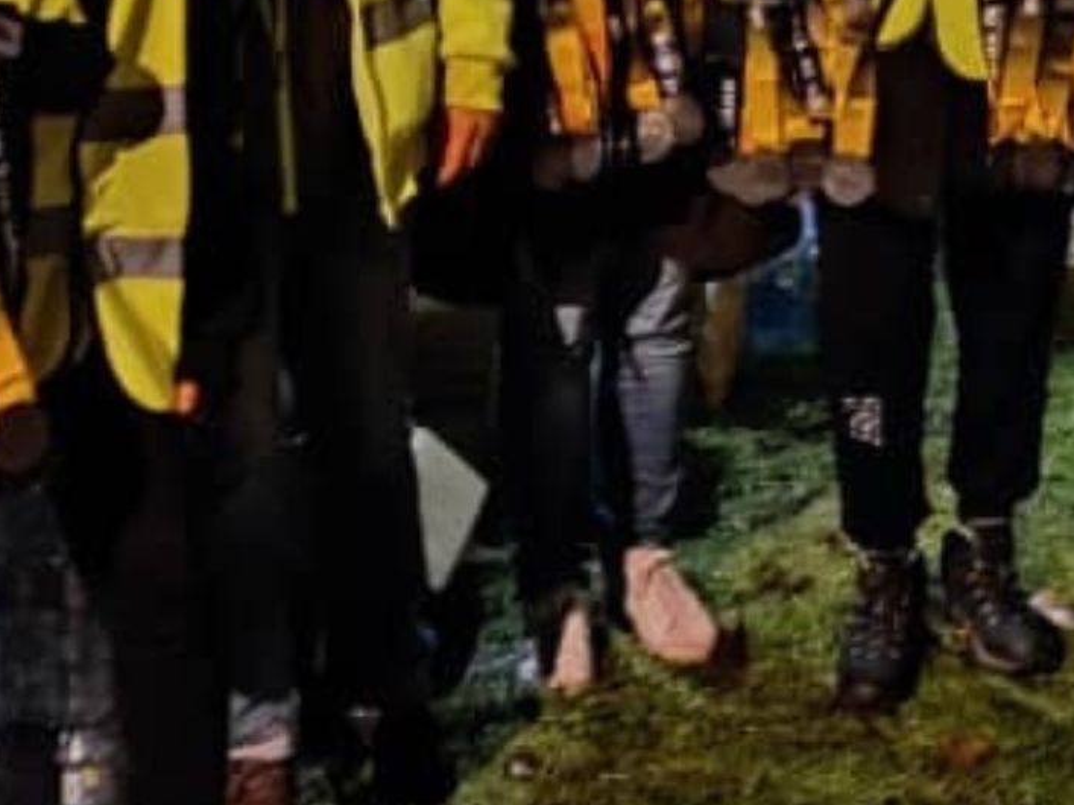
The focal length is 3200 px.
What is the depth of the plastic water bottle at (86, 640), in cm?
390.4
